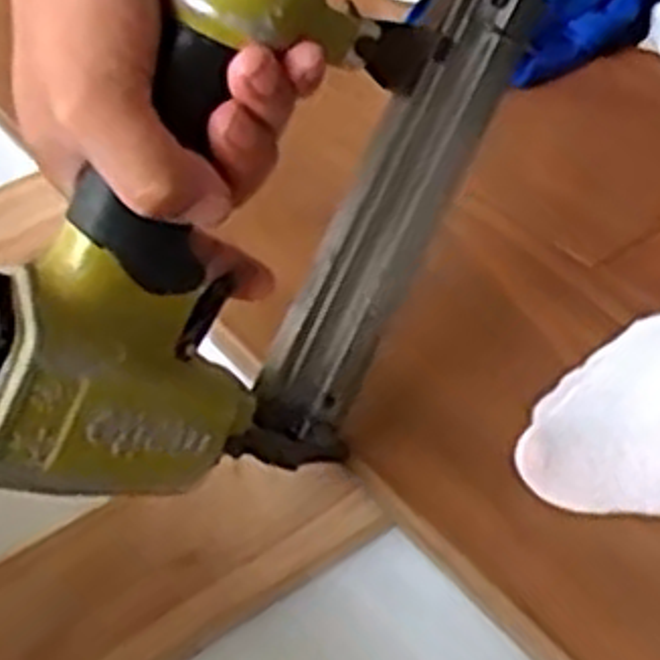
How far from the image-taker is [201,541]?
51.5cm

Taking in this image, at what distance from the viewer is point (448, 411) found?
0.519 meters

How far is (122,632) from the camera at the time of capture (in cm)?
48.4

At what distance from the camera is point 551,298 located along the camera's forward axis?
56.9 cm

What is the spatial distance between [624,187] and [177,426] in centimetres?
30.1

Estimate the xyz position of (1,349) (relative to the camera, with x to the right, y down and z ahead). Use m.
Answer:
(-0.100, 0.005, 0.398)

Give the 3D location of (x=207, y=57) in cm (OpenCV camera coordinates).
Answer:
(-4.0, -8.9, 40.8)

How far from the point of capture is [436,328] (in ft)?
1.824

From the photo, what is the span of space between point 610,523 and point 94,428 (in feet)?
0.618

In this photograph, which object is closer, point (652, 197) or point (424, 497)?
point (424, 497)

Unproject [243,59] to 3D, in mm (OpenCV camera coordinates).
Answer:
(-27, -86, 396)

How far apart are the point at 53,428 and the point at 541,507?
18.1 cm

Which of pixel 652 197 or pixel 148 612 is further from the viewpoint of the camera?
pixel 652 197

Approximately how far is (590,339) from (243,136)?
21.0cm

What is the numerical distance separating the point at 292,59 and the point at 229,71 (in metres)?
0.022

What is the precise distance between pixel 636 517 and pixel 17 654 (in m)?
0.232

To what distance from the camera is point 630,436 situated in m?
0.460

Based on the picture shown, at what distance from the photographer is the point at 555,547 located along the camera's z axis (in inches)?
18.06

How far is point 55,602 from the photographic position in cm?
49.7

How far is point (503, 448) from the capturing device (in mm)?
504
